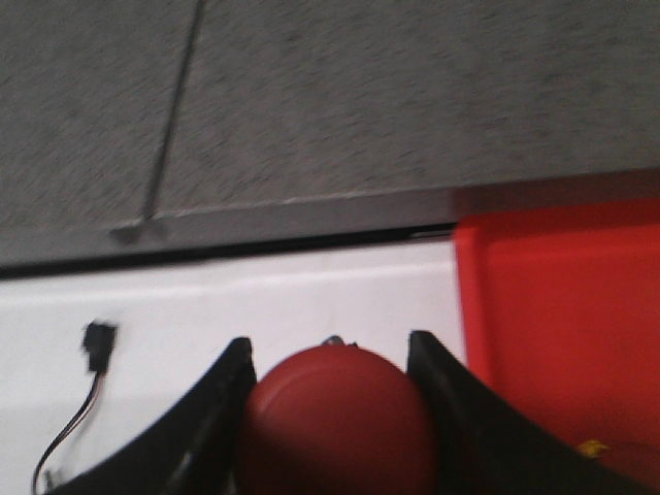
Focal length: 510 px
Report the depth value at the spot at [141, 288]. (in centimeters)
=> approx. 43.6 cm
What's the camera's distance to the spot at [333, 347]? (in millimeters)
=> approx. 98 mm
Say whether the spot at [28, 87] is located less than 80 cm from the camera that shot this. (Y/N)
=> Y
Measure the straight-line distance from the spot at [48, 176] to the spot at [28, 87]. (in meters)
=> approx. 0.105 m
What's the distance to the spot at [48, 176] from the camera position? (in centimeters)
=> approx. 38.3 cm
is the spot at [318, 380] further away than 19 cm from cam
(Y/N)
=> N
